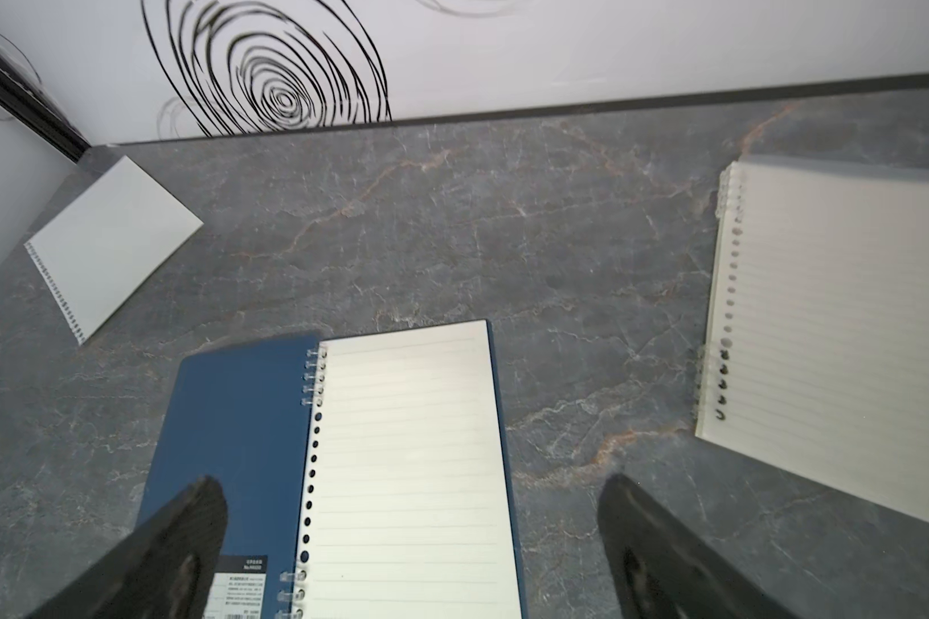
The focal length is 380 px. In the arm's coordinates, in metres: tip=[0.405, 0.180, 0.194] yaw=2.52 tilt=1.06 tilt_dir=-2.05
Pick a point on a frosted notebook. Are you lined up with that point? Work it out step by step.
Frosted notebook: pixel (847, 315)
Going straight down, the gripper lands at: (483, 525)
Gap right in the picture: about 0.237 m
Gap up in the picture: about 0.104 m
Picture right, in the arm's axes = (cos(yaw), sin(yaw)) = (cos(2.52), sin(2.52)) = (-0.813, 0.582)
Picture up, in the arm's axes = (-sin(yaw), cos(yaw)) = (-0.582, -0.813)
Move = gap right * picture right + gap up * picture up = 0.237 * (-0.813, 0.582) + 0.104 * (-0.582, -0.813) = (-0.253, 0.053) m
New position = tip + move = (0.405, 0.180) + (-0.253, 0.053) = (0.152, 0.233) m
Distance to move = sqrt((-0.253)^2 + 0.053^2) = 0.258 m
Lined up (within 0.02 m)? 0.258 >= 0.02, so no
